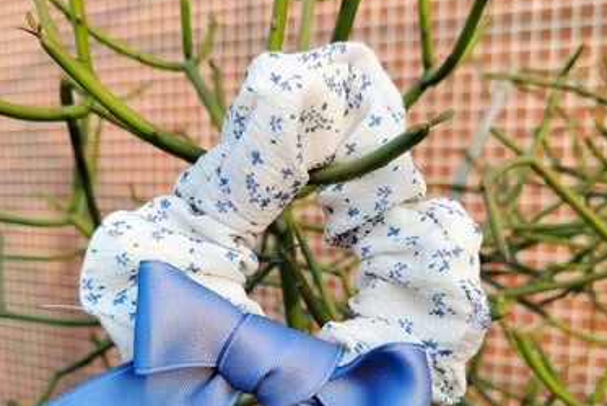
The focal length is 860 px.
Q: Range to the bow loop @ [384, 397] (centimeters)? Just the number.
A: 23.4
Q: How wide does the hand have to open to take the floral scrunchie @ [357, 216] (centimeters)? Just the number.
A: 10.5
Q: Range to the floral scrunchie @ [357, 216] (centimeters)? Just the number.
A: 25.2
Q: If you stretched a string from the bow loop @ [384, 397] straight to the bow knot @ [275, 362], how long would it be (centimeters)? Just the number.
A: 3.2
